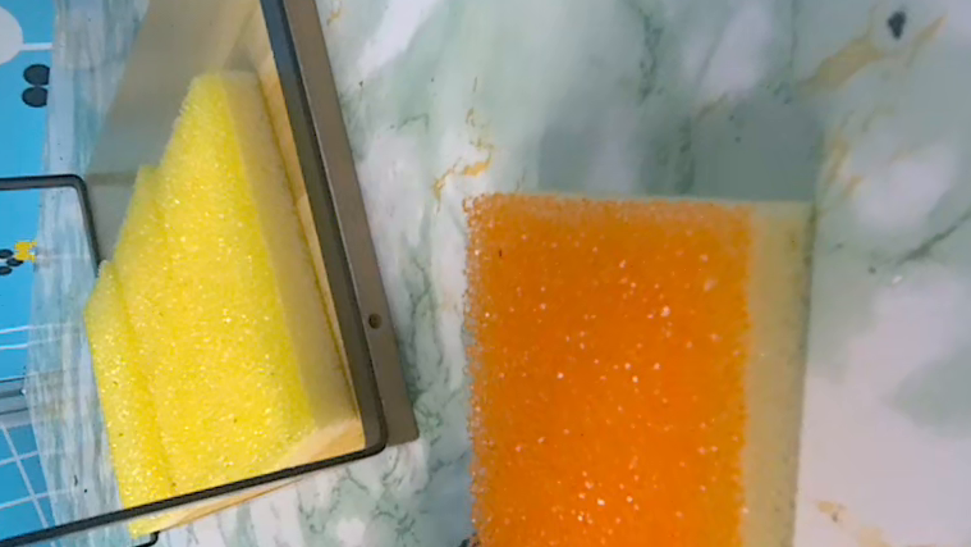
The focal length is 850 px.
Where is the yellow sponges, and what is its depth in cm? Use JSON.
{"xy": [205, 310], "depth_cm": 29.1}
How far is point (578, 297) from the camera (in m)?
0.16
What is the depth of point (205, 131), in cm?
26.9
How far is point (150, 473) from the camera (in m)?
0.38
